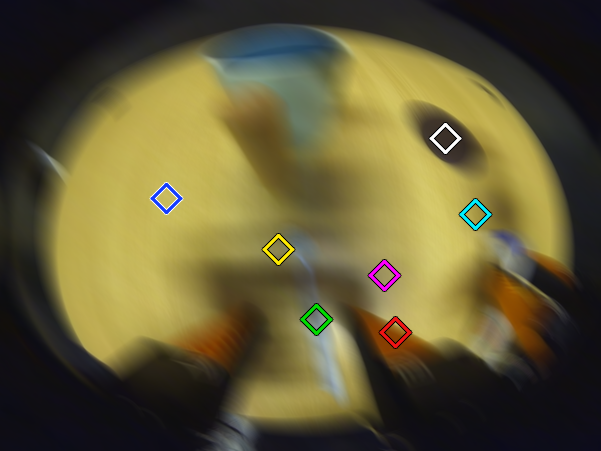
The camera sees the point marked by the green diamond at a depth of 125 mm.
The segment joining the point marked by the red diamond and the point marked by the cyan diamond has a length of 154 mm.
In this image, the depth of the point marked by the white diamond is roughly 152 mm.
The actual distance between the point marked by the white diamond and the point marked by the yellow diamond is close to 211 mm.
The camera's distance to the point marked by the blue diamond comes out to 148 mm.
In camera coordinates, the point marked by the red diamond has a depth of 88 mm.
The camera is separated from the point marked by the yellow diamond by 140 mm.
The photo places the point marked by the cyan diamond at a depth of 141 mm.
